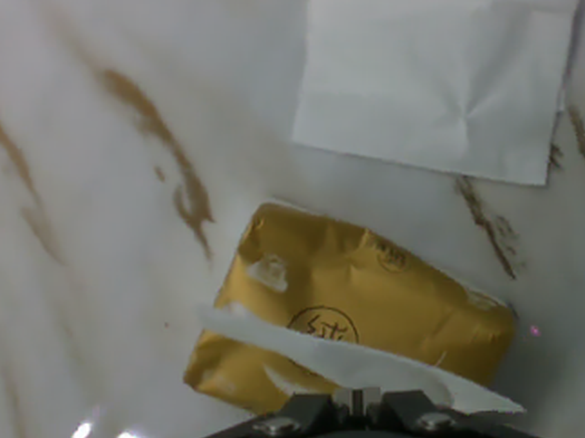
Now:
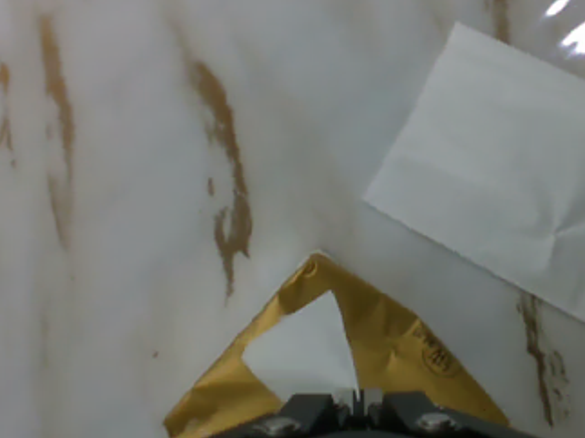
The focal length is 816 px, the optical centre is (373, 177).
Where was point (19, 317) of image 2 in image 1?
[42, 333]
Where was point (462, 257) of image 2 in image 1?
[392, 163]
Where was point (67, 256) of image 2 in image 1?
[62, 271]
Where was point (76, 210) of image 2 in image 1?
[54, 231]
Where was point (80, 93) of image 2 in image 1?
[18, 131]
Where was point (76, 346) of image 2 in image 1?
[98, 341]
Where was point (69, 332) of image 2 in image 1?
[87, 331]
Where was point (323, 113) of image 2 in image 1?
[229, 78]
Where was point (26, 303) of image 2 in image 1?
[43, 320]
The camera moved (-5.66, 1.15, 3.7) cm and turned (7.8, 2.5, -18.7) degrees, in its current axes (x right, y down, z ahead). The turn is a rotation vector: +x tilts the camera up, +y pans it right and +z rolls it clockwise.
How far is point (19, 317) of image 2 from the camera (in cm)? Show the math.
In image 1: (42, 333)
Lens distortion: small
With the camera's turn undone = (42, 333) rotated by (-7.8, -2.5, 18.7) degrees = (-62, 326)
Disparity in x = -62 - 19 = -81 px
Pixels from centre = -62 - 373 = -435 px
Depth = (focal length * move right - pixels from centre * move ahead) / disparity = (816 * (-5.66) - (-435) * 3.7) / (-81) = (-4618.56 - (-1609.5)) / (-81) = -3009.06 / (-81) = 37.1 cm
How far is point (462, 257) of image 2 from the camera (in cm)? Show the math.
In image 1: (392, 163)
Lens distortion: small
With the camera's turn undone = (392, 163) rotated by (-7.8, -2.5, 18.7) degrees = (342, 274)
Disparity in x = 342 - 462 = -120 px
Pixels from centre = 342 - 373 = -31 px
Depth = (focal length * move right - pixels from centre * move ahead) / disparity = (816 * (-5.66) - (-31) * 3.7) / (-120) = (-4618.56 - (-114.7)) / (-120) = -4503.86 / (-120) = 37.5 cm
